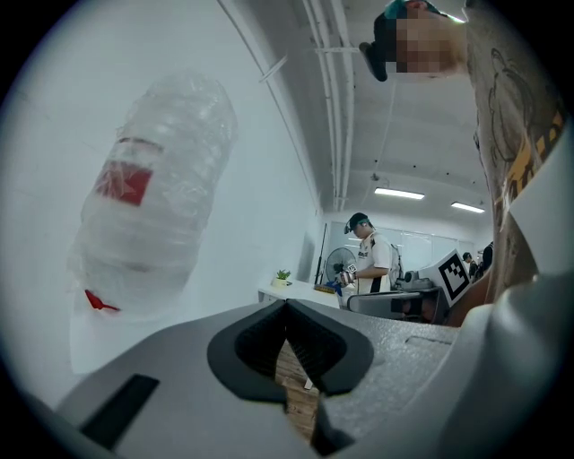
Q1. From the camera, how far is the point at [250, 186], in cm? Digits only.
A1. 77

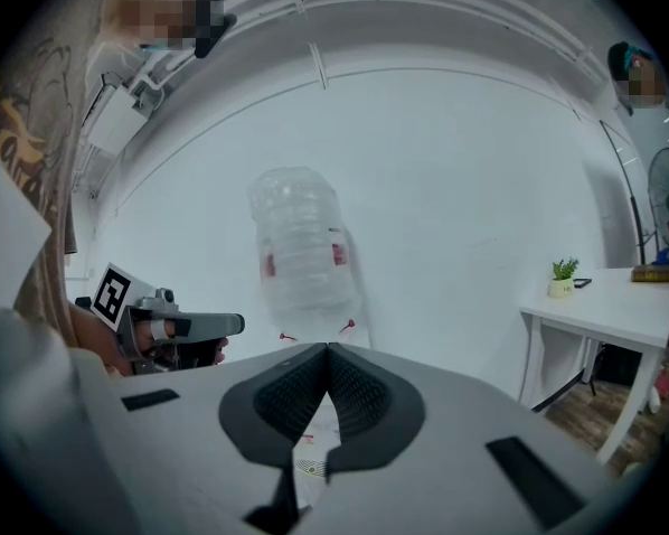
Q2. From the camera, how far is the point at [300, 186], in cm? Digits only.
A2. 40

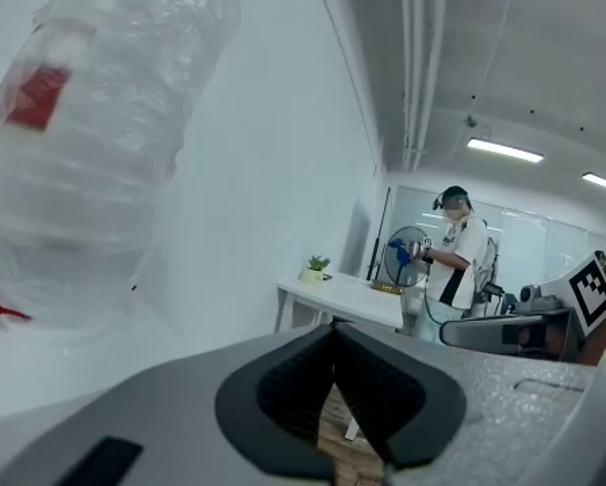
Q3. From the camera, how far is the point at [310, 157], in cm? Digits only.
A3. 100

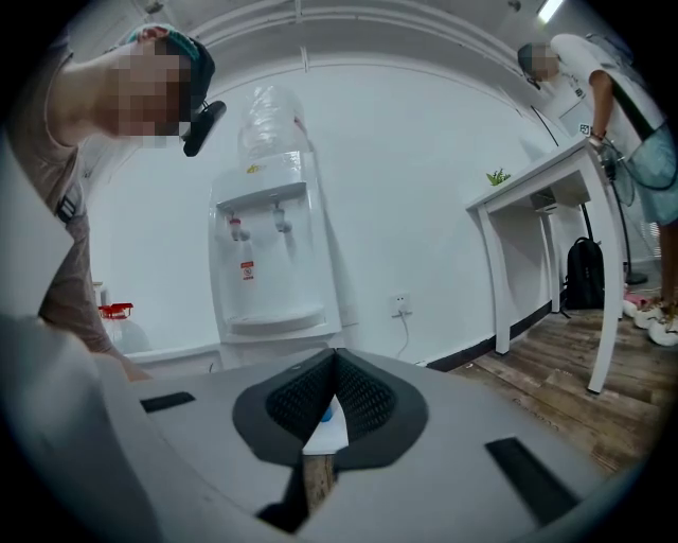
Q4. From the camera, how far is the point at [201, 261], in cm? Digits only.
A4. 61

